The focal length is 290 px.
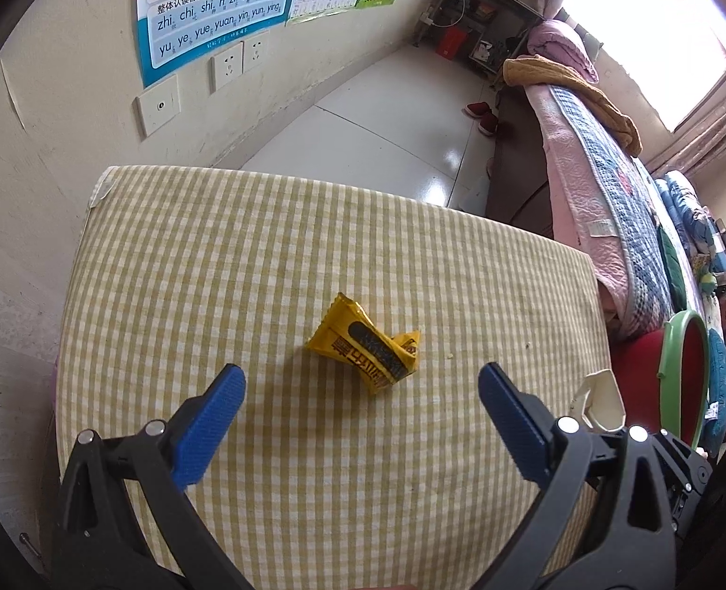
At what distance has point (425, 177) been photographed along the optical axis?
35.36 inches

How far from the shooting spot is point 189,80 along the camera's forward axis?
0.334 m

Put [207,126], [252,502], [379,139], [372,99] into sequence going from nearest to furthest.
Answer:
[252,502] → [207,126] → [379,139] → [372,99]

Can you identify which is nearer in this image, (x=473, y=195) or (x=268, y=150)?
(x=268, y=150)

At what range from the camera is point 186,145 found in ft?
1.491

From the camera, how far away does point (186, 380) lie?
139mm

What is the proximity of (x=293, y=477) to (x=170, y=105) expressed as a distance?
21.90 inches

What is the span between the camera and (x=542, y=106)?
0.670m

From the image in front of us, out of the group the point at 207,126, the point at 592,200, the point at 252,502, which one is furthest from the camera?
the point at 207,126

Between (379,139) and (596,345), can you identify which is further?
(379,139)

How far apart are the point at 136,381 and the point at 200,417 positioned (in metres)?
0.099

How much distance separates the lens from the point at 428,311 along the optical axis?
201 millimetres

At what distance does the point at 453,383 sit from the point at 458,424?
0.100 feet

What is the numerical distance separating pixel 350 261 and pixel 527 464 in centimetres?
16.0

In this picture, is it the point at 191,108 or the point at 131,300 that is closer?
the point at 131,300

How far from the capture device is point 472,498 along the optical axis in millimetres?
162

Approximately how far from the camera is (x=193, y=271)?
160 mm

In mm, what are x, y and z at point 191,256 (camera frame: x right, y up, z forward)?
(-111, 24, 162)

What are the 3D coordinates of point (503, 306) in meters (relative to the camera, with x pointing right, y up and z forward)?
(0.119, -0.010, 0.225)

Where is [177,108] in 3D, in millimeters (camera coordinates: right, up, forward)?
(-334, 330, 354)

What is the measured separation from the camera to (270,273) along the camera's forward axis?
0.176 m

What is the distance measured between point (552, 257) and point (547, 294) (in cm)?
5.4

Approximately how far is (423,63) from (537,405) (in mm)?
1913
